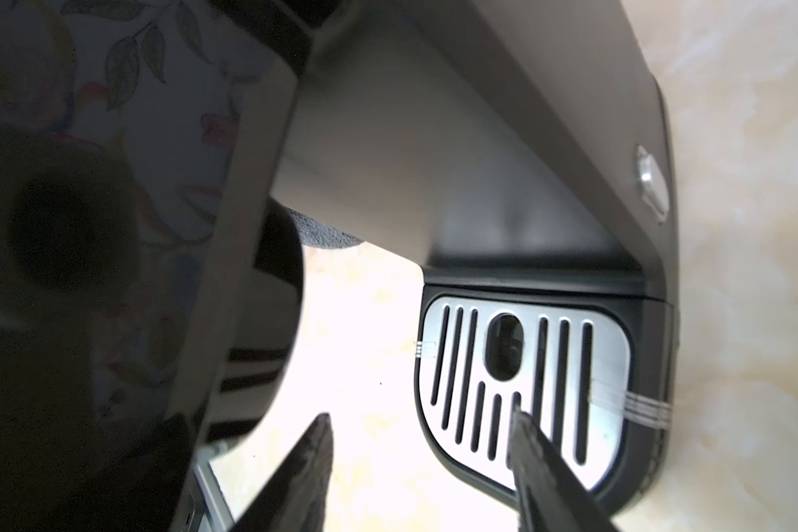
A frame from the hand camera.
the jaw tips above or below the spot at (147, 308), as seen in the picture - below
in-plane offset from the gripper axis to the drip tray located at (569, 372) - right: 6.0 centimetres, down: 2.0 centimetres
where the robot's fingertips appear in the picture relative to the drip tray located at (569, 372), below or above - below
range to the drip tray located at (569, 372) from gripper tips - 7.5 centimetres
